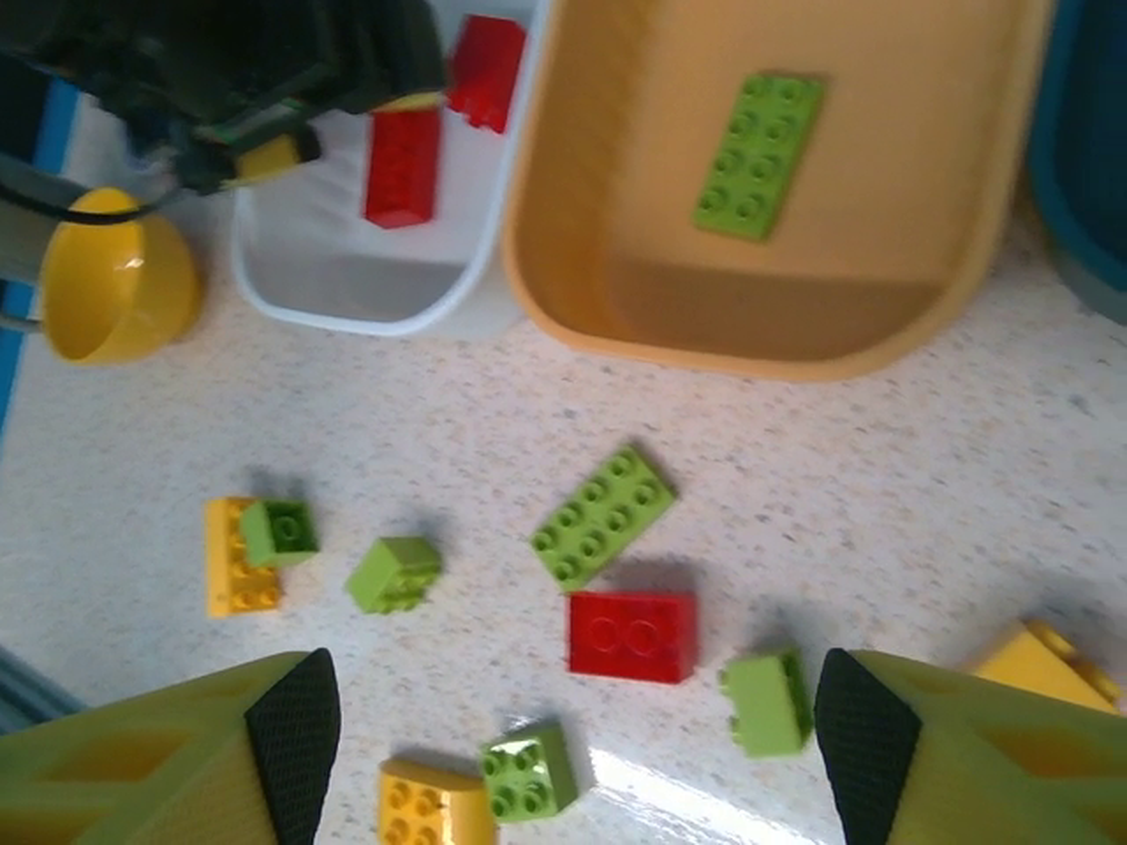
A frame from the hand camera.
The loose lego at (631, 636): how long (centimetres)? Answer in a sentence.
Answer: I make the loose lego at (631, 636) about 5 cm.
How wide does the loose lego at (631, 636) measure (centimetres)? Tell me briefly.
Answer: Around 3 cm, I'd say.
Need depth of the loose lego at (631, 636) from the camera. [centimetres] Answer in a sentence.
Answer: The depth is 26 cm.
